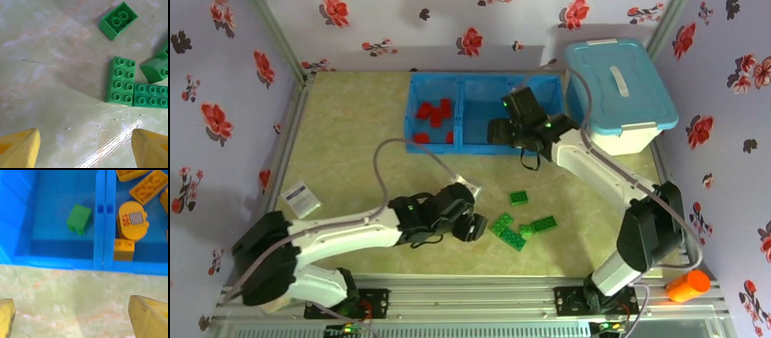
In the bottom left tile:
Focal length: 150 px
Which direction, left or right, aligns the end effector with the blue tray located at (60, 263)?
left

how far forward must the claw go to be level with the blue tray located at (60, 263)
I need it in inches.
4.8

